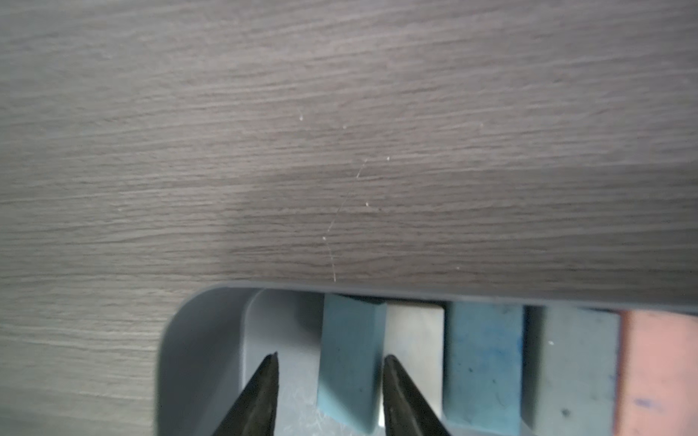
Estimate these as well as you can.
- Determine whether the blue eraser at (348, 338) is located at a distance greater than 60 millimetres from the camera.
- yes
- How far is the point at (155, 23) from where the picture was taken? (in mm)
- approx. 127 millimetres
- Does the point at (625, 285) or the point at (104, 105) sit farther from the camera?
- the point at (104, 105)
- Distance between the point at (155, 201) and the blue eraser at (348, 338) please
(in mm)
- approx. 116 millimetres
